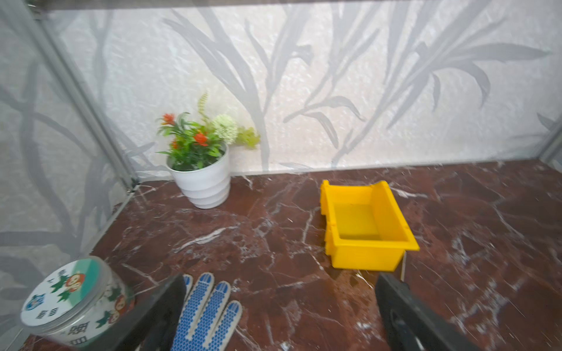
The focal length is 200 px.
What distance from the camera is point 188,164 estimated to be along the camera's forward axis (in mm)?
393

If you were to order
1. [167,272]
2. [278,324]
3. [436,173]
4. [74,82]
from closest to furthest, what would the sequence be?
[278,324] → [167,272] → [74,82] → [436,173]

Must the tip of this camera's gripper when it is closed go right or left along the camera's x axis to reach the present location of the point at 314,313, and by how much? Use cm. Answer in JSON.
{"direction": "right", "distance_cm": 5.2}

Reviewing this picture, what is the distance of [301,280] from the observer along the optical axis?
1.080ft

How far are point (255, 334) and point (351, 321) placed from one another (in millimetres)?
137

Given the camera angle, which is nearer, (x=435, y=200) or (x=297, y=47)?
(x=297, y=47)

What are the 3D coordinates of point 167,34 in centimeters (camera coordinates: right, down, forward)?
(-22.5, -26.2, 39.4)

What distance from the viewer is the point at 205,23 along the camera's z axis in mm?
388

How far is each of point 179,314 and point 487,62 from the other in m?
0.70

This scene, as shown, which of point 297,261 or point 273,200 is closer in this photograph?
point 297,261

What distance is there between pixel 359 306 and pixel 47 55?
69.1 cm

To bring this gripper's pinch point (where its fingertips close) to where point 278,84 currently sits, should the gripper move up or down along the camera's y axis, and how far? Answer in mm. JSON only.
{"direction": "up", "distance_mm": 247}

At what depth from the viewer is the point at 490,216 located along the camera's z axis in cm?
41.2

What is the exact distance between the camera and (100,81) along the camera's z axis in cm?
43.3

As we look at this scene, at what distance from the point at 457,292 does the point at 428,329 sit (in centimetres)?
35.7

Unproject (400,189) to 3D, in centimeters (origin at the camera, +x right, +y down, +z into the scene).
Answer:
(29.5, 3.4, 48.2)

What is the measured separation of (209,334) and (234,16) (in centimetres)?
50.8

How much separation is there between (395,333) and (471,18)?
0.59 m

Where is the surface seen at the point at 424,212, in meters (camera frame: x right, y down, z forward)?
(0.313, 0.077, 0.426)

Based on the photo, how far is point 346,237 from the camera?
1.262ft

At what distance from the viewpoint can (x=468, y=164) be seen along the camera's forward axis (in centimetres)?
54.1

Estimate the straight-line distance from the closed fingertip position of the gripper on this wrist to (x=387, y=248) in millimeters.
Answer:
252

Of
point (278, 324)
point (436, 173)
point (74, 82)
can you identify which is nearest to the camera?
point (278, 324)

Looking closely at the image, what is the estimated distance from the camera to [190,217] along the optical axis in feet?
1.44

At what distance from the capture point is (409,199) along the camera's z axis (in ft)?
1.50

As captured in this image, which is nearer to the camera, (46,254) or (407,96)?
(46,254)

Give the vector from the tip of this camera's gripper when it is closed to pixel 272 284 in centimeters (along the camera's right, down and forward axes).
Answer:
(-1.2, 11.9, 23.1)
